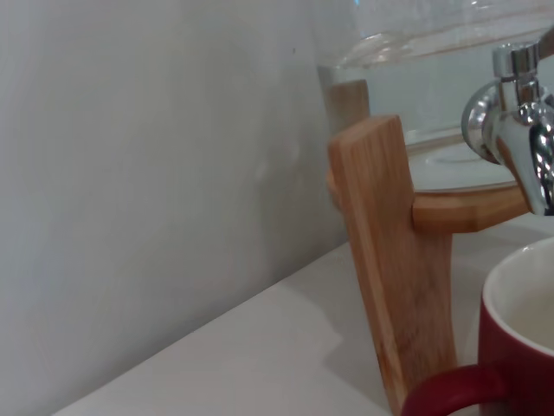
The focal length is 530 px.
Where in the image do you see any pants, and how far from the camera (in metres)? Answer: pants not found
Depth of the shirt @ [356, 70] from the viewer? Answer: no shirt visible
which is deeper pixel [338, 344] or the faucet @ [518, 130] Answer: pixel [338, 344]
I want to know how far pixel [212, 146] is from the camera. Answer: about 0.37 m
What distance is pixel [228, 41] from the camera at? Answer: about 0.36 m
